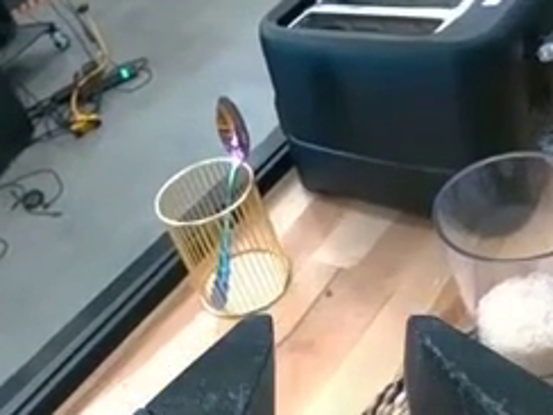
<question>Tell me the distance from the camera to the spot at (148,150). In feet, please. A rough figure will do.</question>
<answer>8ft.</answer>
<question>Which is further into the scene, the spot at (193,91) or the spot at (551,55)?</question>
<answer>The spot at (193,91).</answer>
<question>Order the spot at (334,359) and the spot at (66,295) by distance to the camera: which is closest?</question>
<answer>The spot at (334,359).</answer>
<question>Which is the far one, the spot at (78,295) or the spot at (35,100)?</question>
<answer>The spot at (35,100).</answer>
